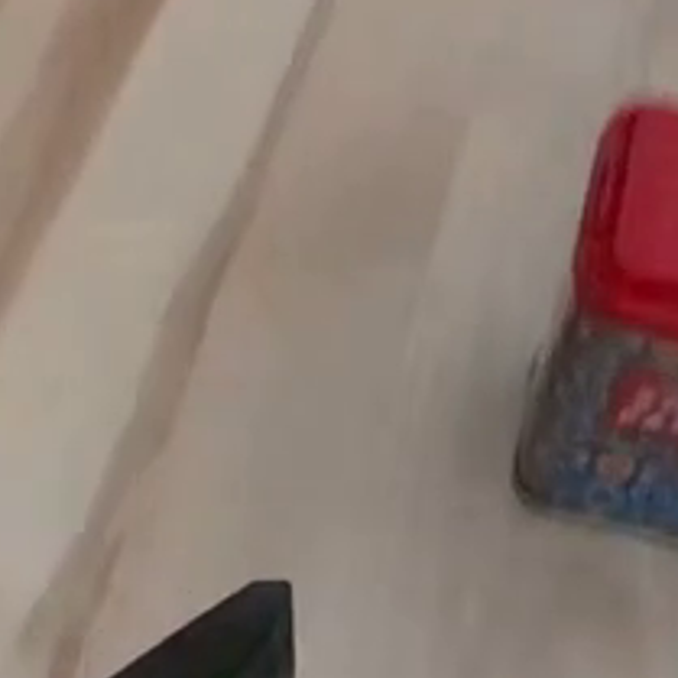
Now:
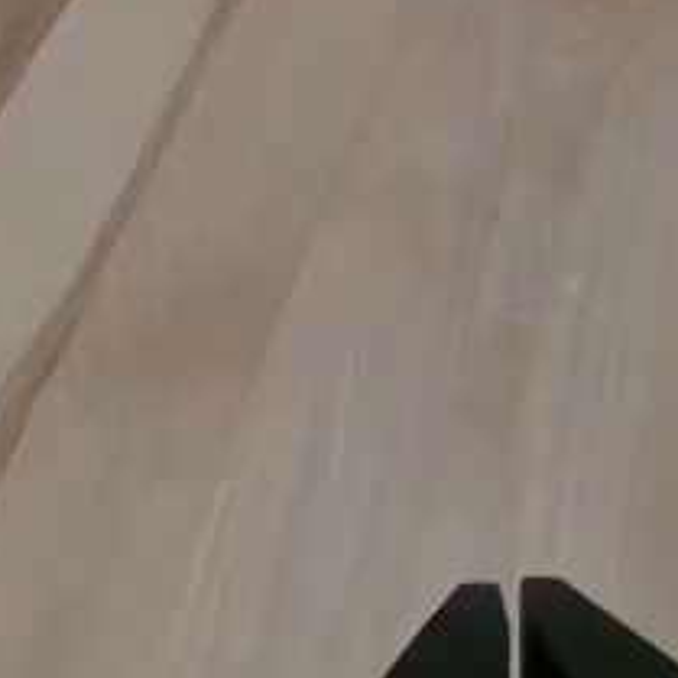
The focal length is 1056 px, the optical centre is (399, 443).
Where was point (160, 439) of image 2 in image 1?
[340, 325]
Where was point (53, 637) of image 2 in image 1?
[259, 509]
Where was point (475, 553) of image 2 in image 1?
hidden
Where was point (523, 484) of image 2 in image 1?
out of view
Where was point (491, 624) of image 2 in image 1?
on the gripper
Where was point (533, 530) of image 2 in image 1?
out of view
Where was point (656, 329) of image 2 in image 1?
out of view
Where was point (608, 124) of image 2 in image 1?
out of view
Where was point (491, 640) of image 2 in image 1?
on the gripper
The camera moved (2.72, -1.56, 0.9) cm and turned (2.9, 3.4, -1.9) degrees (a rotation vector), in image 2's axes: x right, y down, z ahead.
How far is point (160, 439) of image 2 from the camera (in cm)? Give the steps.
Match in image 1: (340, 325)
Lens distortion: small
With the camera's turn undone = (340, 325) rotated by (-2.9, -3.4, 1.9) degrees = (280, 375)
Parallax in x = 280 - 160 = 120 px
Pixels from centre = 280 - 399 = -119 px
Depth = (focal length × move right - pixels from centre × move ahead) / parallax = (1056 × 2.72 - (-119) × 0.9) / 120 = (2872.32 - (-107.1)) / 120 = 2979.42 / 120 = 24.8 cm
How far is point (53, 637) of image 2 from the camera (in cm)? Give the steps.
Match in image 1: (259, 509)
Lens distortion: small
With the camera's turn undone = (259, 509) rotated by (-2.9, -3.4, 1.9) degrees = (191, 558)
Parallax in x = 191 - 53 = 138 px
Pixels from centre = 191 - 399 = -208 px
Depth = (focal length × move right - pixels from centre × move ahead) / parallax = (1056 × 2.72 - (-208) × 0.9) / 138 = (2872.32 - (-187.2)) / 138 = 3059.52 / 138 = 22.2 cm
